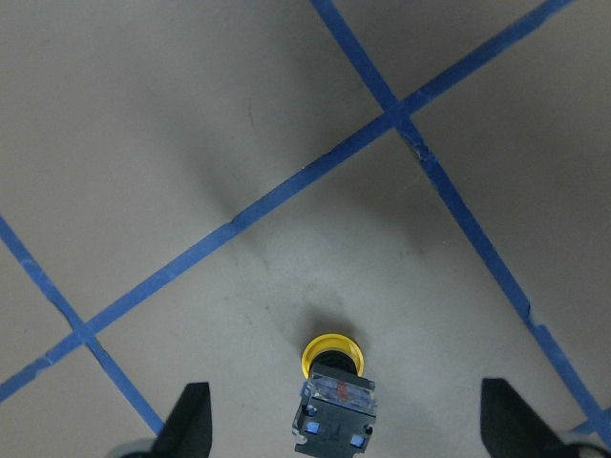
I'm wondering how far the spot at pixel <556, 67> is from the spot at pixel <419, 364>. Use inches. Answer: Approximately 7.7 in
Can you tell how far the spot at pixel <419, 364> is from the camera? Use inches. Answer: Approximately 11.1 in
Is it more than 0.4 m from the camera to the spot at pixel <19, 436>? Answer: No
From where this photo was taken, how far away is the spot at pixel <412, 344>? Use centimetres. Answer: Approximately 28.1 cm
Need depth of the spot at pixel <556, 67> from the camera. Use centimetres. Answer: Approximately 25.3 cm
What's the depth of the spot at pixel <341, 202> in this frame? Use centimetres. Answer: Approximately 26.9 cm
